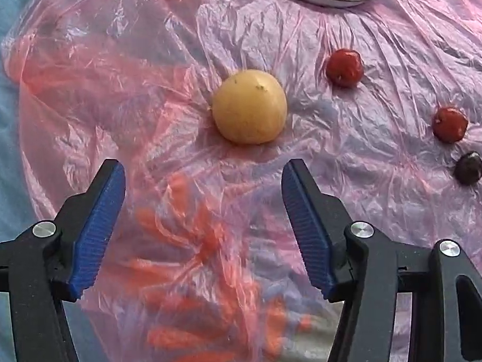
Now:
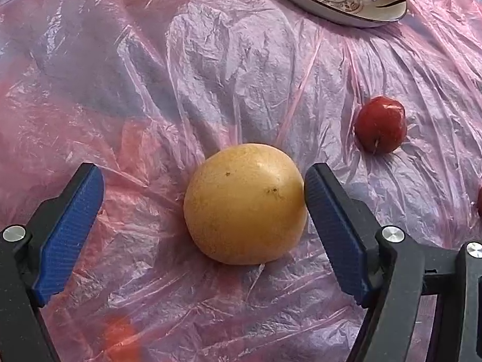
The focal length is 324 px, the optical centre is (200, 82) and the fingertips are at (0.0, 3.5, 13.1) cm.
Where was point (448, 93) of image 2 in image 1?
[408, 49]
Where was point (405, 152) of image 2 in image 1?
[366, 86]
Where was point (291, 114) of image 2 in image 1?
[280, 61]
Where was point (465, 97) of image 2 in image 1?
[425, 52]
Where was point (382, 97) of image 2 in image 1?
[345, 49]
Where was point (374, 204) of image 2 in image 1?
[337, 113]
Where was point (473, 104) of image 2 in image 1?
[432, 57]
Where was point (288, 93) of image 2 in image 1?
[277, 49]
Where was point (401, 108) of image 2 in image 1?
[357, 55]
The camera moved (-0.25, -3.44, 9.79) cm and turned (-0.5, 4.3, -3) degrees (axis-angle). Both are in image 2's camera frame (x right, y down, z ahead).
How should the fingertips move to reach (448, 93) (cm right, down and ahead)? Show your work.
Same point in image 1: (408, 49)
Lens distortion: too large to triangulate
Estimated depth ~ 20.4 cm
Right of the camera ~ 19.9 cm
Down from the camera ~ 0.9 cm
From the fingertips = (right, down, depth) - fingertips = (19.9, 0.9, 20.4) - (0.0, 3.5, 13.1) = (19.9, -2.6, 7.3) cm
Would the fingertips close on that exact spot? no
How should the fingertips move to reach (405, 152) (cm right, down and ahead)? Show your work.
Same point in image 1: (366, 86)
Lens distortion: too large to triangulate
Estimated depth ~ 16.5 cm
Right of the camera ~ 12.5 cm
Down from the camera ~ 4.2 cm
From the fingertips = (right, down, depth) - fingertips = (12.5, 4.2, 16.5) - (0.0, 3.5, 13.1) = (12.5, 0.7, 3.4) cm
Would the fingertips close on that exact spot? no
